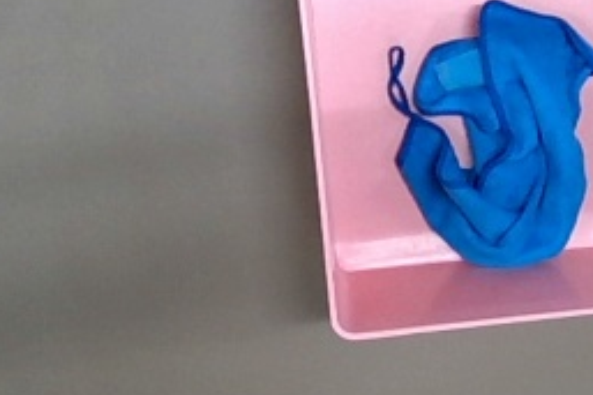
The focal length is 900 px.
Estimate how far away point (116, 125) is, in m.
0.629
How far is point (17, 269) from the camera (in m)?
0.649
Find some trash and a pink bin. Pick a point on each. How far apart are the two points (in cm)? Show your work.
Trash: at (508, 148), depth ≈ 59.9 cm
Pink bin: at (568, 287), depth ≈ 58.9 cm
Gap in the image plane ≈ 9.9 cm
Depth gap = 59.9 - 58.9 = 1.0 cm
Total distance = √(gap in the image plane² + depth gap²) = √(9.9² + 1.0²) = 10.0 cm
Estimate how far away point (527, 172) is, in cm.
60.1
